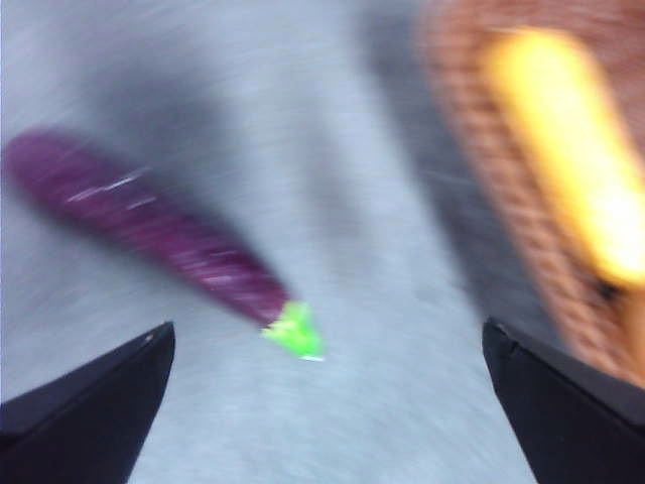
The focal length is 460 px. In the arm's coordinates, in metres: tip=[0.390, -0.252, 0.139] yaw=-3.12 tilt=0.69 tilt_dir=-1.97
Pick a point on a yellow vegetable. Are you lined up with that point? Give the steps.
Yellow vegetable: at (549, 88)
Where the gripper would land if lowered vertically: (256, 349)
Offset right in the picture ≈ 0.126 m
Offset up in the picture ≈ 0.125 m
Picture right, in the arm's axes = (cos(yaw), sin(yaw)) = (cos(-3.12), sin(-3.12)) = (-1.000, -0.022)
Picture up, in the arm's axes = (-sin(yaw), cos(yaw)) = (0.022, -1.000)
Move = offset right * picture right + offset up * picture up = 0.126 * (-1.000, -0.022) + 0.125 * (0.022, -1.000) = (-0.123, -0.128) m
Goal = tip + move = (0.390, -0.252) + (-0.123, -0.128) = (0.267, -0.380) m
Length of the move = sqrt((-0.123)^2 + (-0.128)^2) = 0.178 m
Lined up (within 0.02 m)? 0.178 >= 0.02, so no
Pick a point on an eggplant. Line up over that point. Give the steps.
Eggplant: at (68, 176)
Where the gripper would land if lowered vertically: (256, 349)
Offset right in the picture ≈ -0.092 m
Offset up in the picture ≈ 0.072 m
Picture right, in the arm's axes = (cos(yaw), sin(yaw)) = (cos(-3.12), sin(-3.12)) = (-1.000, -0.022)
Picture up, in the arm's axes = (-sin(yaw), cos(yaw)) = (0.022, -1.000)
Move = offset right * picture right + offset up * picture up = -0.092 * (-1.000, -0.022) + 0.072 * (0.022, -1.000) = (0.094, -0.070) m
Goal = tip + move = (0.390, -0.252) + (0.094, -0.070) = (0.484, -0.322) m
Length of the move = sqrt(0.094^2 + (-0.070)^2) = 0.117 m
Lined up to begin with (within 0.02 m)? 0.117 >= 0.02, so no
